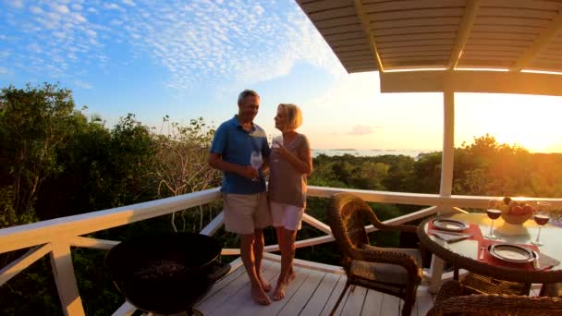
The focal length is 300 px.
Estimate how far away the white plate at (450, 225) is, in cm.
204.3
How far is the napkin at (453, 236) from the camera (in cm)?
185.9
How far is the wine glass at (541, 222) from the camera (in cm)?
183.8
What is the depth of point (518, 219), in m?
2.031
